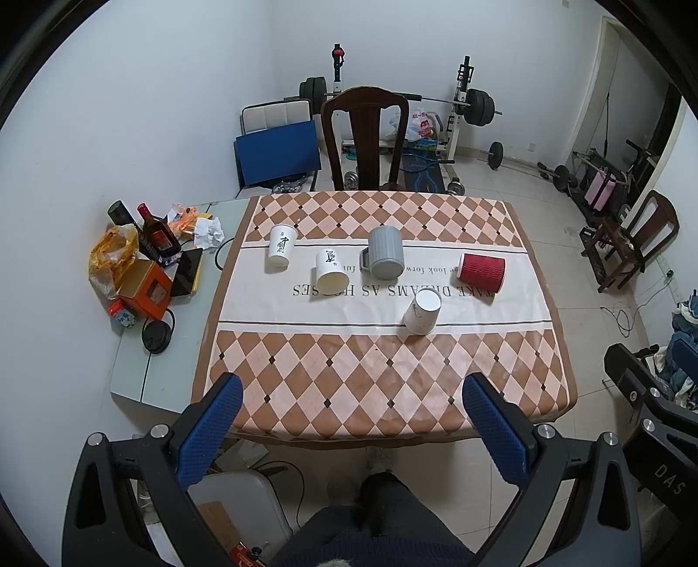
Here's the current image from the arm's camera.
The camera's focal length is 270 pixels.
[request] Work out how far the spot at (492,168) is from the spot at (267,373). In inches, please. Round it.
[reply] Straight line: 110 inches.
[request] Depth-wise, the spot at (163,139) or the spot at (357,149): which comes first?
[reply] The spot at (163,139) is in front.
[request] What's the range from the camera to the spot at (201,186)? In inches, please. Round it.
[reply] Approximately 38 inches.
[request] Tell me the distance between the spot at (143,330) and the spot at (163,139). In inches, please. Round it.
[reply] Just about 25 inches.
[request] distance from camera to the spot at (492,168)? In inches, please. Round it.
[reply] 89 inches, roughly.
